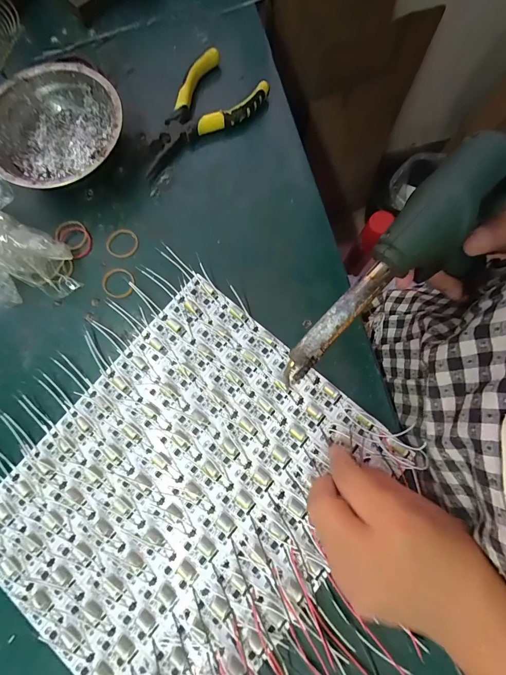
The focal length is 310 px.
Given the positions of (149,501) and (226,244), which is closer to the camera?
(149,501)

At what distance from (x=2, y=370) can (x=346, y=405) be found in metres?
0.300

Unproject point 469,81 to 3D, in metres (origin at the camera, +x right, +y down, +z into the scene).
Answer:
(0.497, -0.588, 0.719)

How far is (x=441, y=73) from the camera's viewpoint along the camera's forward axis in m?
0.689

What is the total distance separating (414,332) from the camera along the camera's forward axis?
283mm

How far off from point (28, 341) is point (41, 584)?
7.64 inches

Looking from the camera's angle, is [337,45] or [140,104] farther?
[337,45]

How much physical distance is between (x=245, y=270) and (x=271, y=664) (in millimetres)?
306

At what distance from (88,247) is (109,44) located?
0.230 metres

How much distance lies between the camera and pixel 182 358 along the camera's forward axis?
275 millimetres

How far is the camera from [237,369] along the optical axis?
273 millimetres

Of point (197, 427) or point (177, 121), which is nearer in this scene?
point (197, 427)

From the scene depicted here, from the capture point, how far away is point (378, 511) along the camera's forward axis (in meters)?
0.177

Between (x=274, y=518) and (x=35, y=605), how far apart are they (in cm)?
19.1

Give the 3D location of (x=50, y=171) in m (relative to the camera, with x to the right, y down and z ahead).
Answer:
(-0.190, -0.157, 0.294)

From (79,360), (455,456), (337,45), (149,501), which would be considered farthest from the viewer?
(337,45)

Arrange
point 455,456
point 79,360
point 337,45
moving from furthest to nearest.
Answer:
1. point 337,45
2. point 79,360
3. point 455,456

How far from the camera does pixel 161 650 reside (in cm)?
22.9

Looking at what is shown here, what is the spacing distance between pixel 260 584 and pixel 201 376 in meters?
0.165

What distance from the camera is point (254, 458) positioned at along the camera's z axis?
257mm

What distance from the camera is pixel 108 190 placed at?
30.9 cm

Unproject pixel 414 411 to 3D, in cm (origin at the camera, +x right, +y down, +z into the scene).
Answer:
(13.9, 6.3, 26.9)

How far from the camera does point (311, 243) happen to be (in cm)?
29.0
